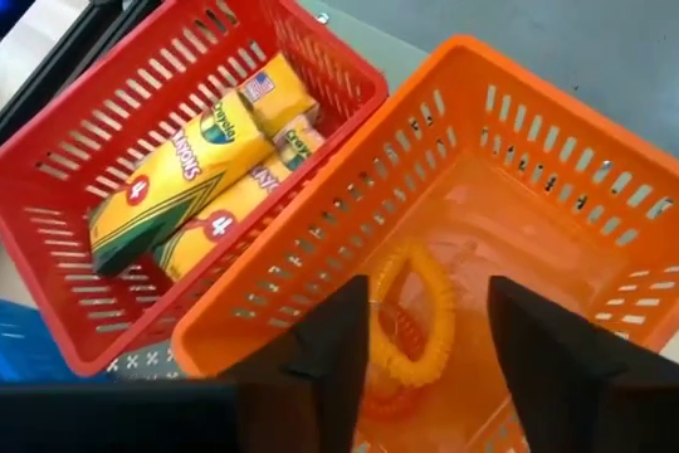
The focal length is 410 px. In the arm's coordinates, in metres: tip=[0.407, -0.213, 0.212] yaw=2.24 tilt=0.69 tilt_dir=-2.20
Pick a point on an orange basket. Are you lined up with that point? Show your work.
Orange basket: at (499, 252)
Going straight down, the gripper lands at: (454, 312)
Offset right in the image ≈ 0.020 m
Offset up in the image ≈ 0.027 m
Image right, in the arm's axes = (cos(yaw), sin(yaw)) = (cos(2.24), sin(2.24)) = (-0.620, 0.784)
Image up, in the arm's axes = (-sin(yaw), cos(yaw)) = (-0.784, -0.620)
Move = offset right × image right + offset up × image up = 0.020 × (-0.620, 0.784) + 0.027 × (-0.784, -0.620) = (-0.034, -0.001) m
Goal = tip + move = (0.407, -0.213) + (-0.034, -0.001) = (0.373, -0.214) m
Length of the move = √((-0.034)² + (-0.001)²) = 0.034 m
Lined up (within 0.02 m)? 0.034 ≥ 0.02, so no
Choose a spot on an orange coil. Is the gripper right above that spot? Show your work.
Orange coil: at (410, 313)
Going straight down, the gripper lands at: (454, 312)
Offset right in the image ≈ -0.020 m
Offset up in the image ≈ 0.001 m
Image right, in the arm's axes = (cos(yaw), sin(yaw)) = (cos(2.24), sin(2.24)) = (-0.620, 0.784)
Image up, in the arm's axes = (-sin(yaw), cos(yaw)) = (-0.784, -0.620)
Move = offset right × image right + offset up × image up = -0.020 × (-0.620, 0.784) + 0.001 × (-0.784, -0.620) = (0.012, -0.016) m
Goal = tip + move = (0.407, -0.213) + (0.012, -0.016) = (0.419, -0.229) m
Length of the move = √(0.012² + (-0.016)²) = 0.02000 m
Lined up (within 0.02 m)? 0.02000 ≥ 0.02, so no
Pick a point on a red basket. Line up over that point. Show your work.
Red basket: at (131, 96)
Going straight down, the gripper lands at: (454, 312)
Offset right in the image ≈ -0.147 m
Offset up in the image ≈ 0.101 m
Image right, in the arm's axes = (cos(yaw), sin(yaw)) = (cos(2.24), sin(2.24)) = (-0.620, 0.784)
Image up, in the arm's axes = (-sin(yaw), cos(yaw)) = (-0.784, -0.620)
Move = offset right × image right + offset up × image up = -0.147 × (-0.620, 0.784) + 0.101 × (-0.784, -0.620) = (0.012, -0.178) m
Goal = tip + move = (0.407, -0.213) + (0.012, -0.178) = (0.419, -0.391) m
Length of the move = √(0.012² + (-0.178)²) = 0.178 m
Lined up before moving (within 0.02 m)? 0.178 ≥ 0.02, so no
